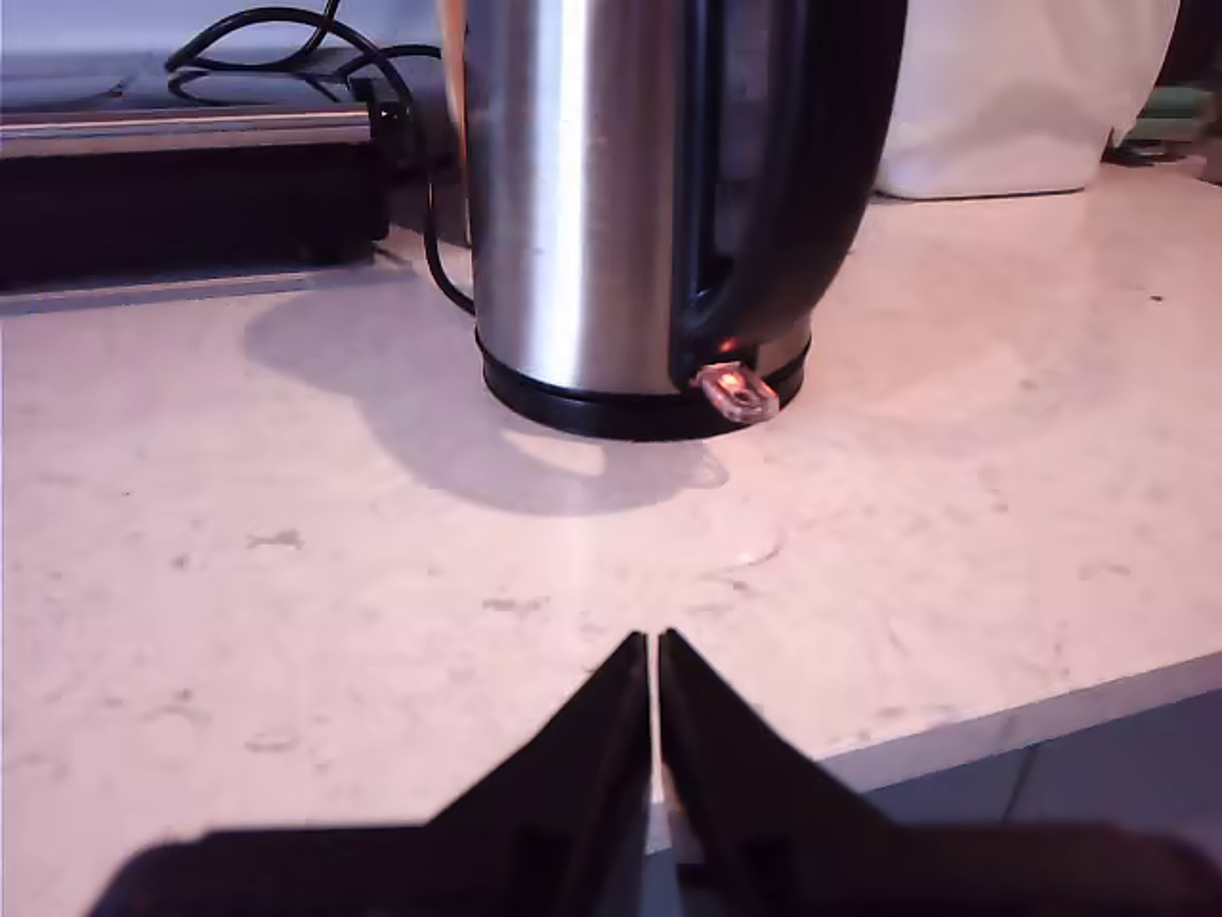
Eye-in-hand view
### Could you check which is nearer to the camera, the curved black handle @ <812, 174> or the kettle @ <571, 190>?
The curved black handle.

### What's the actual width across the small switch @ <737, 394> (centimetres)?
Roughly 2.0cm.

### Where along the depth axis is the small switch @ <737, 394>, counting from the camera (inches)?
Roughly 12.4in.

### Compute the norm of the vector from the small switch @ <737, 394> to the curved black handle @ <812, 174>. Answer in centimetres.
Roughly 10.3cm.

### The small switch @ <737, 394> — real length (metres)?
Roughly 0.029m.

